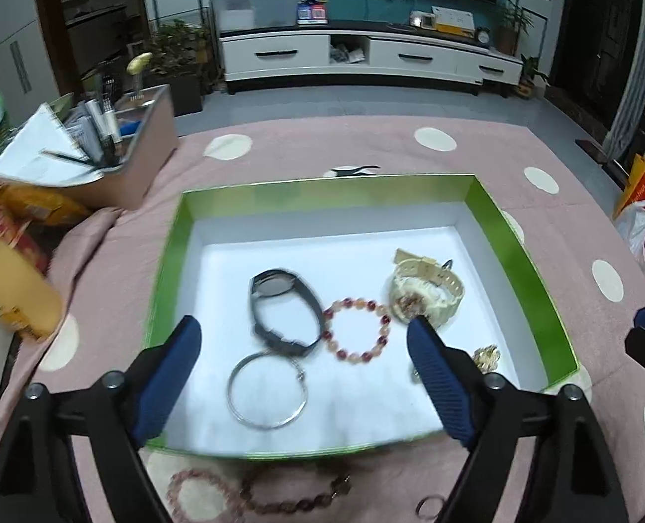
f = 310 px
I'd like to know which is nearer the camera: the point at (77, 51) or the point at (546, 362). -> The point at (546, 362).
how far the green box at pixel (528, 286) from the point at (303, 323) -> Around 18.8 cm.
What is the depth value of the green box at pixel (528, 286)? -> Around 20.3 cm.
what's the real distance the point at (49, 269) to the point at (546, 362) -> Around 50.0 cm.
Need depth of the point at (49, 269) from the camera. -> Around 25.4 cm.
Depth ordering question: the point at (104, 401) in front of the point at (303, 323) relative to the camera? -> Yes.
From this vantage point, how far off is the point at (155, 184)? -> Around 36.0 cm.
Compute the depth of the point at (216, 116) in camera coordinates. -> Around 140.6 cm.
